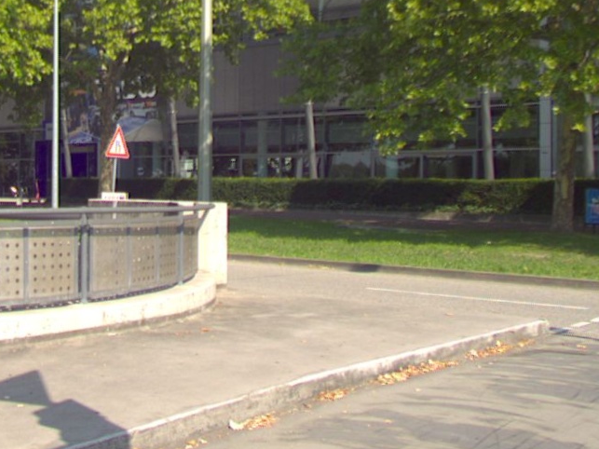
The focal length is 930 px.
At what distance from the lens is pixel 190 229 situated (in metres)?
9.56

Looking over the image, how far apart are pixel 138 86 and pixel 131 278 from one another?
106 ft

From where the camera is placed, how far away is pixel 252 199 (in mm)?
37412

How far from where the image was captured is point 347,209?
115 ft

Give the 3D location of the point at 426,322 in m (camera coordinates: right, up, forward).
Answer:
(1.13, -0.89, 9.51)

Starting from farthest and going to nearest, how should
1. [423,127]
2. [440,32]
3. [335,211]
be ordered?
[335,211] → [423,127] → [440,32]

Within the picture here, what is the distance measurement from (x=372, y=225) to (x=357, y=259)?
10.3 meters

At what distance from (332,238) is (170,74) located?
638 inches

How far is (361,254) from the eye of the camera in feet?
67.9

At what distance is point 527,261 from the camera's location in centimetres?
1982

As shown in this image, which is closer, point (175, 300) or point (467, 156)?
point (175, 300)

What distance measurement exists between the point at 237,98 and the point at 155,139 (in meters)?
6.62

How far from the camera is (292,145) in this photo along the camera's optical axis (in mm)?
58717

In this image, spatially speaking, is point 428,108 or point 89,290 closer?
point 89,290

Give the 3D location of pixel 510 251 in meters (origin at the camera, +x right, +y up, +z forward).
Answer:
(4.25, -0.51, 21.50)

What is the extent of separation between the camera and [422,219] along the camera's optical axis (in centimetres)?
3348

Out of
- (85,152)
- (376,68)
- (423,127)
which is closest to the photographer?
(423,127)

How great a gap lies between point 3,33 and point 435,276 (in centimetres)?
1443

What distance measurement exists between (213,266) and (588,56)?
460 inches

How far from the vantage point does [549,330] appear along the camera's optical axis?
1024cm

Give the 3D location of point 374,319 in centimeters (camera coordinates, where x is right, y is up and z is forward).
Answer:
(67, -88, 957)

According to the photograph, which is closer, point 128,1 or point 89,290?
point 89,290

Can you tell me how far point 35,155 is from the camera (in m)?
58.3
